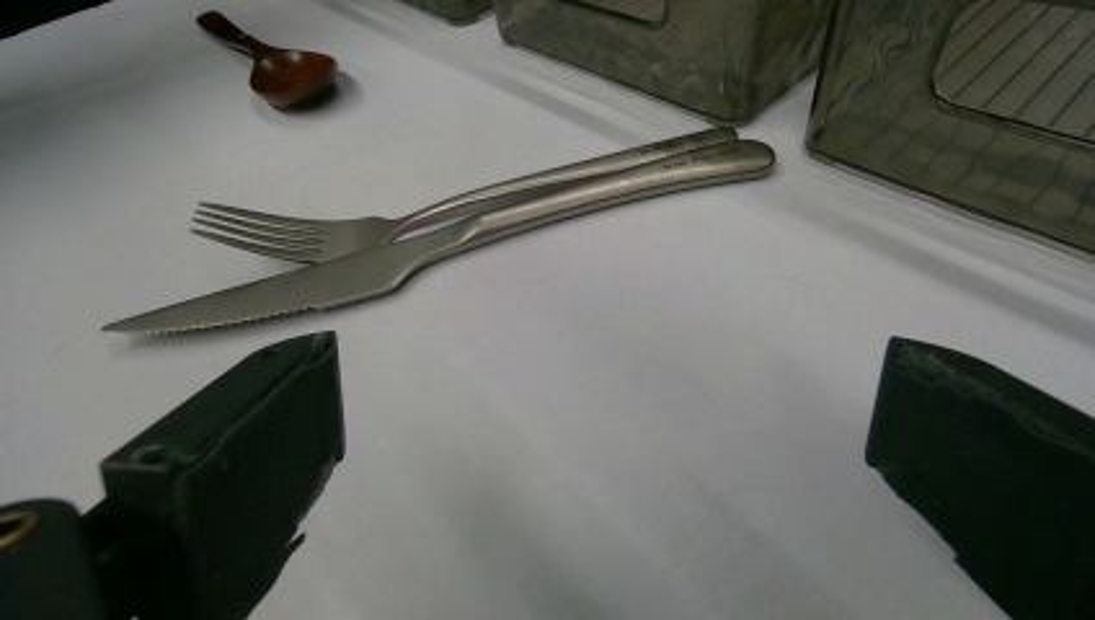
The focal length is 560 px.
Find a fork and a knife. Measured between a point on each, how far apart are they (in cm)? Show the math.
Fork: pixel (298, 238), depth ≈ 20.2 cm
Knife: pixel (368, 275), depth ≈ 18.4 cm
Offset in the image plane ≈ 3.4 cm
Depth offset = 20.2 − 18.4 = 1.8 cm
Straight-line distance = √(offset in the image plane² + depth offset²) = √(3.4² + 1.8²) = 3.8 cm
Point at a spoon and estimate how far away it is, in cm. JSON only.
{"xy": [295, 73], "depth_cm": 26.9}
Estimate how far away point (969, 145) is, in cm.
15.9
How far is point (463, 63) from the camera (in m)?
0.28
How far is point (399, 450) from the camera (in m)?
0.14
